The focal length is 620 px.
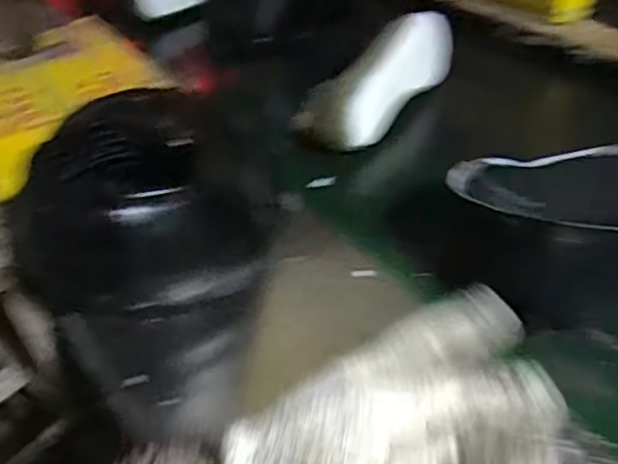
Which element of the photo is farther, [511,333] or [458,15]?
[458,15]

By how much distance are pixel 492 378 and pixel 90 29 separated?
82.5 centimetres

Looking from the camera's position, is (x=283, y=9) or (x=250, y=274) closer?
(x=250, y=274)

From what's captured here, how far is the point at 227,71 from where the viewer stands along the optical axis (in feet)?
2.694

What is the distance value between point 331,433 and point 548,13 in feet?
2.438

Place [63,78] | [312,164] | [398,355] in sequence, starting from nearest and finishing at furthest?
1. [398,355]
2. [312,164]
3. [63,78]

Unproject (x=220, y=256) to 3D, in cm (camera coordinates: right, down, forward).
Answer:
(-6.9, 1.9, 48.1)

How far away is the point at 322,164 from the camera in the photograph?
654 millimetres

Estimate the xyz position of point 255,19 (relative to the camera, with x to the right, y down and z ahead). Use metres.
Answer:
(-0.068, -0.272, 0.792)

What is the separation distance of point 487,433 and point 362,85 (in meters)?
0.461

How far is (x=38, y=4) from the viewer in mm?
861

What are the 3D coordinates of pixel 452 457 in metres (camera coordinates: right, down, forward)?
(0.067, 0.105, 0.287)

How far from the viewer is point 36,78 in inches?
29.93

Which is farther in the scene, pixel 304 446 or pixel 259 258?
pixel 259 258

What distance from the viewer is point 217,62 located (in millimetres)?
846

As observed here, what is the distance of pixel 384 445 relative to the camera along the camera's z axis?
0.257 metres

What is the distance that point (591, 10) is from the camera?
2.594 ft

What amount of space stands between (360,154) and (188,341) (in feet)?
0.978

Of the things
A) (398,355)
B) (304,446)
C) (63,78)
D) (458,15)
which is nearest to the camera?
(304,446)

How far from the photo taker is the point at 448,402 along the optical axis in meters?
0.267

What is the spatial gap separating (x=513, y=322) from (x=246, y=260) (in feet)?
0.755

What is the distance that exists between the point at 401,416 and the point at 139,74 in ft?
2.114

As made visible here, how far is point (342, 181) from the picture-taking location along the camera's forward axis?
0.644 meters
